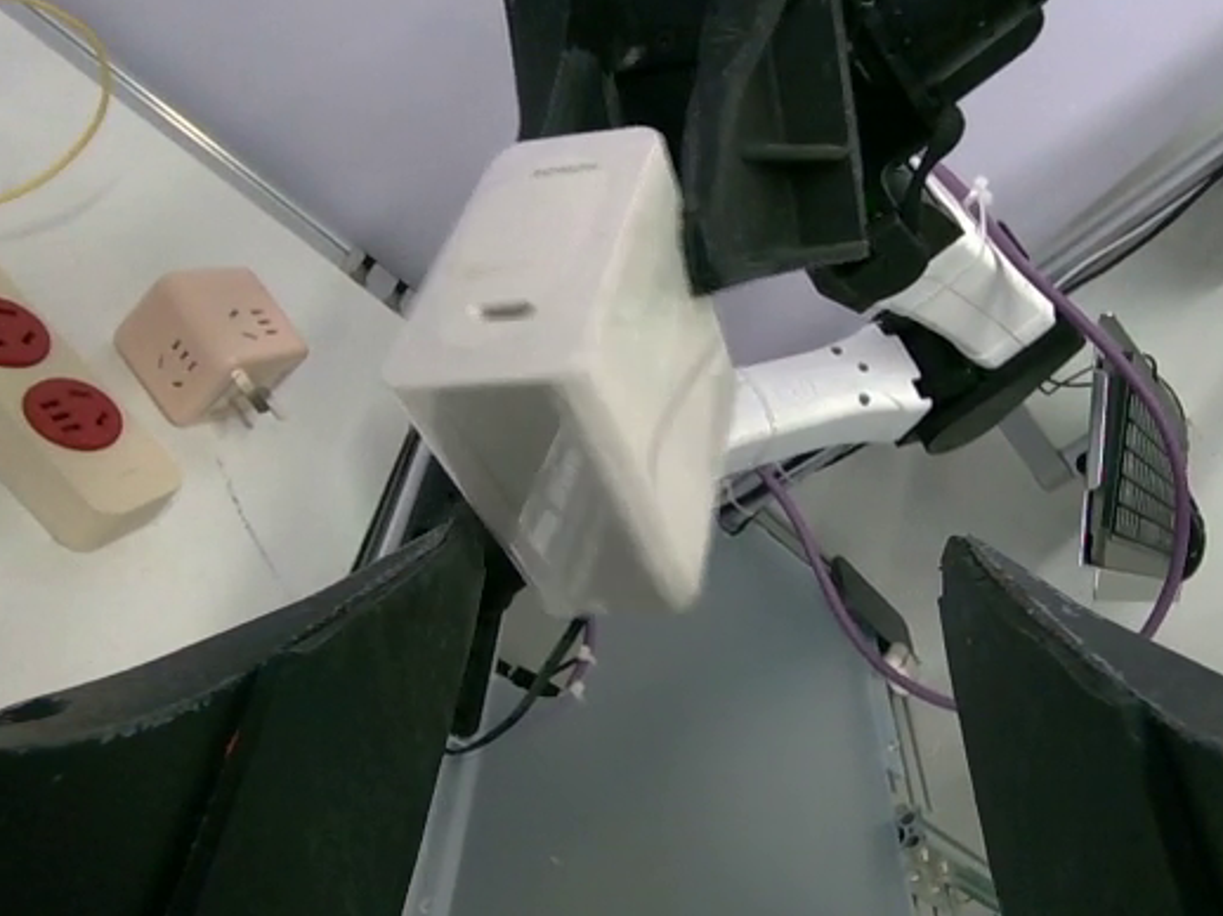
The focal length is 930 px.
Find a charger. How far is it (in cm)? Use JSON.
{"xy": [572, 376], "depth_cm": 10.8}
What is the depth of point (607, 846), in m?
0.519
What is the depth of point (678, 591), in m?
0.137
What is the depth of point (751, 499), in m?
0.860
